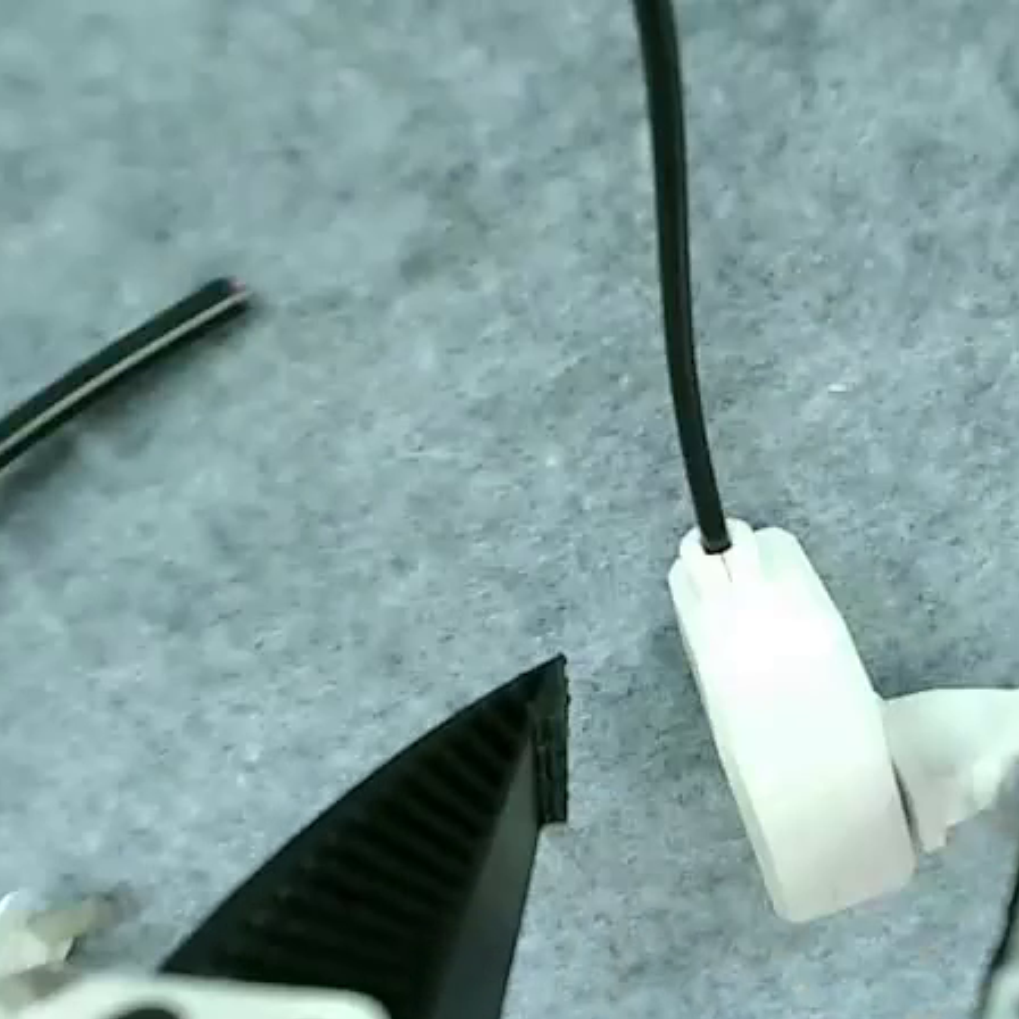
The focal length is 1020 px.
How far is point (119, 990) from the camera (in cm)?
7.5
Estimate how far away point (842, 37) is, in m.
0.105
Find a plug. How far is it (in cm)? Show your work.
Location: (792, 703)
Edges: (735, 521), (854, 903)
Apparent size = √((854 - 735)² + (903 - 521)²) = 400 px
Physical size ≈ 5.6 cm
Depth = focal length × physical size / apparent size = 1020 × 5.6 / 400 = 14.3 cm
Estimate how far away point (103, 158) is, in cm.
10.7
